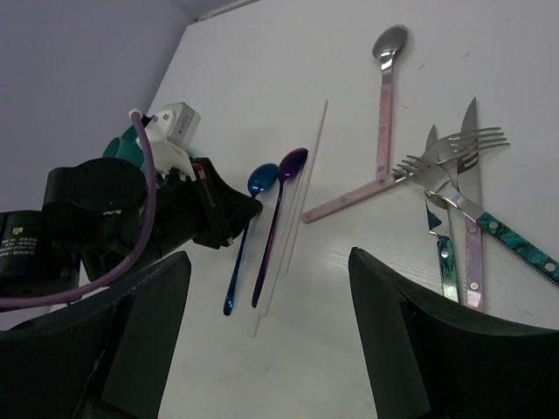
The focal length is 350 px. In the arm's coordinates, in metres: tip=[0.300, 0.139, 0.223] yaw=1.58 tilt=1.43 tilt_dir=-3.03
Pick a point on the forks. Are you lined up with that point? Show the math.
Forks: at (454, 148)
Where the gripper would land if lowered straight down: (422, 329)
Gap right in the picture ≈ 0.067 m
Gap up in the picture ≈ 0.143 m
Picture right, in the arm's axes = (cos(yaw), sin(yaw)) = (cos(1.58), sin(1.58)) = (-0.009, 1.000)
Picture up, in the arm's axes = (-sin(yaw), cos(yaw)) = (-1.000, -0.009)
Move = gap right * picture right + gap up * picture up = 0.067 * (-0.009, 1.000) + 0.143 * (-1.000, -0.009) = (-0.144, 0.066) m
Goal = tip + move = (0.300, 0.139) + (-0.144, 0.066) = (0.156, 0.205) m
Distance to move = sqrt((-0.144)^2 + 0.066^2) = 0.158 m
Lined up (within 0.02 m)? 0.158 >= 0.02, so no
